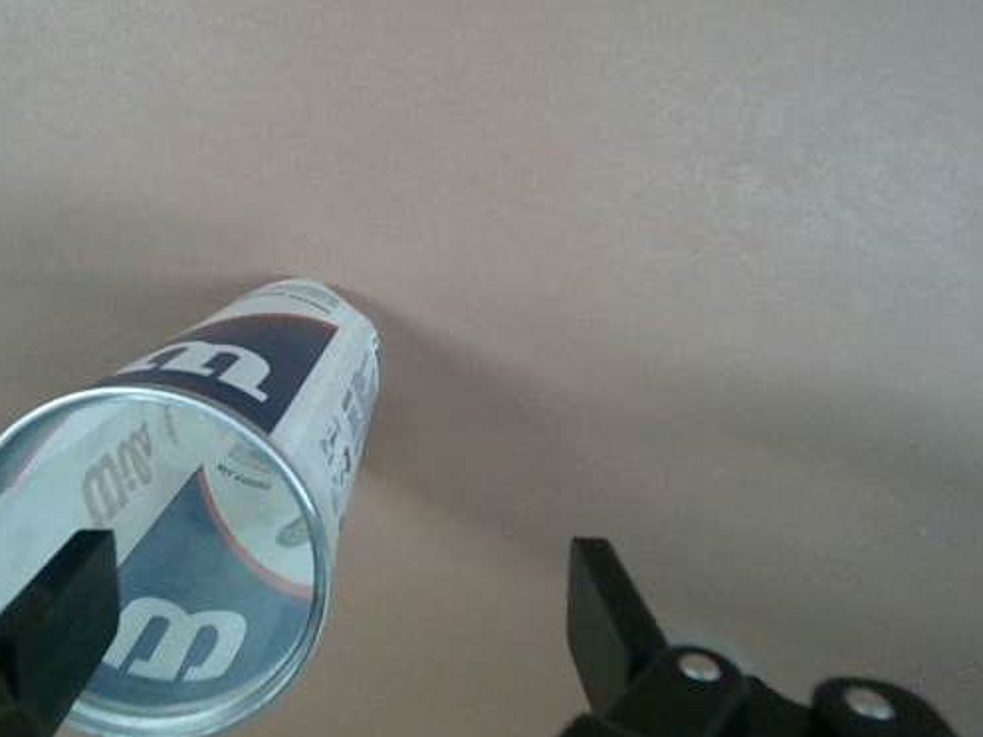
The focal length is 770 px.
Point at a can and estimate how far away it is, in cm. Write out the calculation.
Pixel: (242, 411)
Endpoints: (116, 372), (285, 684)
Span in pixels = √((285 − 116)² + (684 − 372)²) = 355 px
Actual span ≈ 7.4 cm
Distance from the camera = focal length × actual span / span in pixels = 770 × 7.4 / 355 = 16.1 cm
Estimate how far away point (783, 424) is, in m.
0.347
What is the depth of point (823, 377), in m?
0.343
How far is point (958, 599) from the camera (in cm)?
35.2
